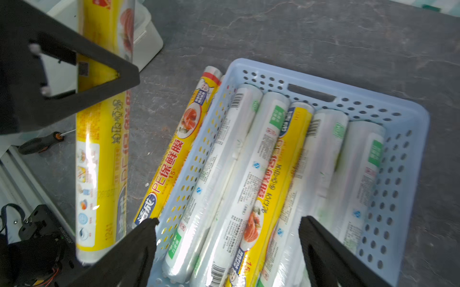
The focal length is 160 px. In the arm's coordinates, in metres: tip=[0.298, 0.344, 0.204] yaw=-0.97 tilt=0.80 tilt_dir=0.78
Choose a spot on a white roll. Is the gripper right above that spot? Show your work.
White roll: pixel (232, 216)
Going straight down, the gripper lands at: (245, 211)
Offset right in the image ≈ -0.019 m
Offset up in the image ≈ -0.008 m
Image right, in the arm's axes = (cos(yaw), sin(yaw)) = (cos(-0.97), sin(-0.97)) = (0.565, -0.825)
Image up, in the arm's axes = (-sin(yaw), cos(yaw)) = (0.825, 0.565)
Move = offset right × image right + offset up × image up = -0.019 × (0.565, -0.825) + (-0.008) × (0.825, 0.565) = (-0.017, 0.011) m
New position = tip + move = (0.298, 0.344) + (-0.017, 0.011) = (0.281, 0.355) m
Length of the move = √((-0.017)² + 0.011²) = 0.02025 m
Lined up (within 0.02 m)? 0.02025 ≥ 0.02, so no
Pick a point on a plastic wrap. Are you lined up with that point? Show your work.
Plastic wrap: pixel (307, 194)
Going straight down, the gripper lands at: (245, 211)
Offset right in the image ≈ 0.086 m
Offset up in the image ≈ 0.021 m
Image right, in the arm's axes = (cos(yaw), sin(yaw)) = (cos(-0.97), sin(-0.97)) = (0.565, -0.825)
Image up, in the arm's axes = (-sin(yaw), cos(yaw)) = (0.825, 0.565)
Move = offset right × image right + offset up × image up = 0.086 × (0.565, -0.825) + 0.021 × (0.825, 0.565) = (0.066, -0.059) m
New position = tip + move = (0.298, 0.344) + (0.066, -0.059) = (0.364, 0.285) m
Length of the move = √(0.066² + (-0.059)²) = 0.089 m
Lined up (within 0.02 m)? 0.089 ≥ 0.02, so no
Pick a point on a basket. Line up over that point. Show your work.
Basket: pixel (405, 118)
Going straight down, the gripper lands at: (245, 211)
Offset right in the image ≈ 0.205 m
Offset up in the image ≈ 0.106 m
Image right, in the arm's axes = (cos(yaw), sin(yaw)) = (cos(-0.97), sin(-0.97)) = (0.565, -0.825)
Image up, in the arm's axes = (-sin(yaw), cos(yaw)) = (0.825, 0.565)
Move = offset right × image right + offset up × image up = 0.205 × (0.565, -0.825) + 0.106 × (0.825, 0.565) = (0.203, -0.109) m
New position = tip + move = (0.298, 0.344) + (0.203, -0.109) = (0.501, 0.235) m
Length of the move = √(0.203² + (-0.109)²) = 0.230 m
Already lined up (within 0.02 m)? 0.230 ≥ 0.02, so no
